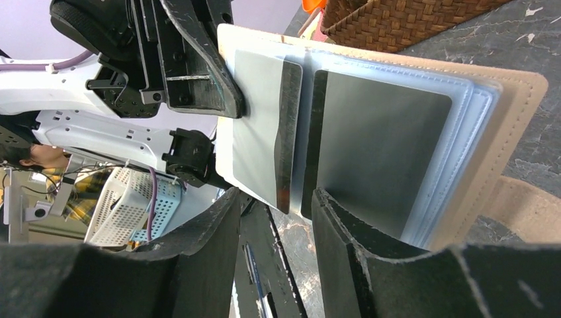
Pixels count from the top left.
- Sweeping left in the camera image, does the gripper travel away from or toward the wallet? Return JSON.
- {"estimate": "away from"}
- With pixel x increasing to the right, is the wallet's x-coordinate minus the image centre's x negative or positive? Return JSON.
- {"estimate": "positive"}
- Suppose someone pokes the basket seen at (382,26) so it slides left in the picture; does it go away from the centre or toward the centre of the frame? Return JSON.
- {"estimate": "toward the centre"}
